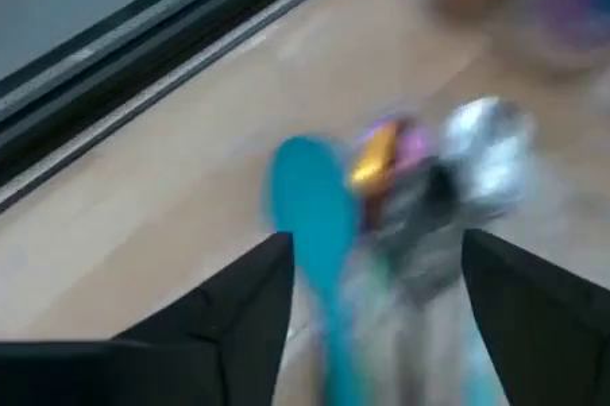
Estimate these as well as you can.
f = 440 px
right or left: the blue spoon at (311, 209) position relative to gripper in the photo?
[a] left [b] right
a

The blue spoon at (311, 209) is where the silver spoon at (493, 151) has to end up. Which way does it move, left or right?
[a] left [b] right
a

